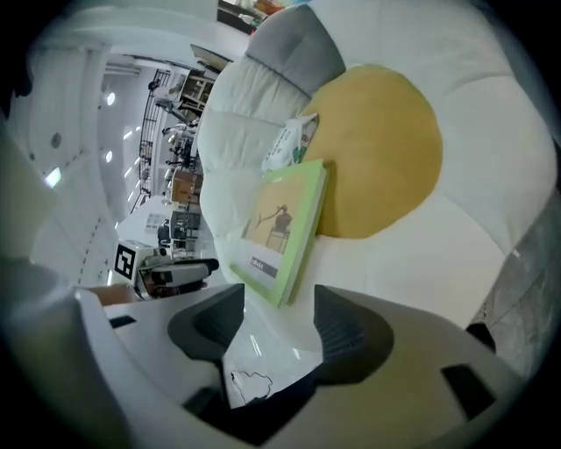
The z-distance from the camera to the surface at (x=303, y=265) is 19.5 cm.
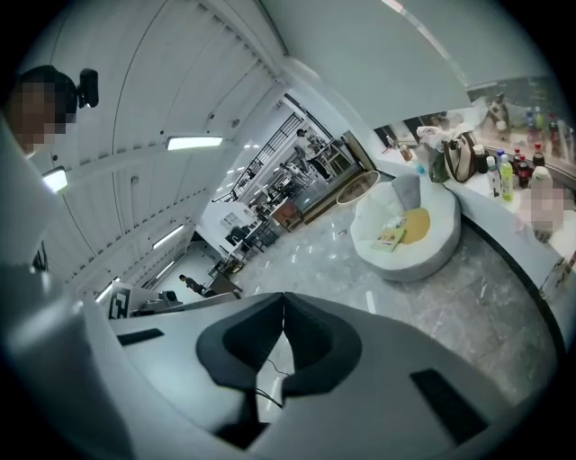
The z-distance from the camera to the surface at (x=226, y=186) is 482.9 cm.
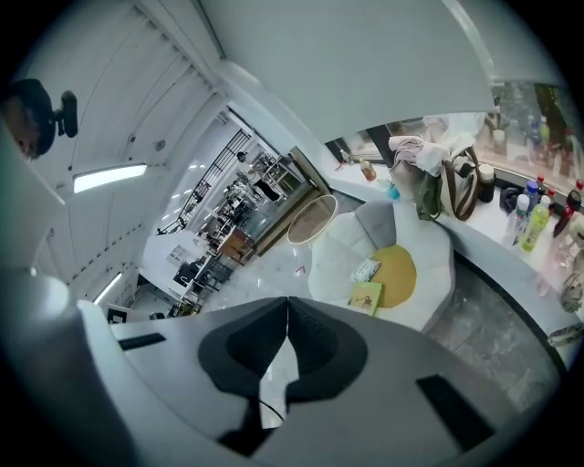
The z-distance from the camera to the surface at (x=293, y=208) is 284.7 cm.
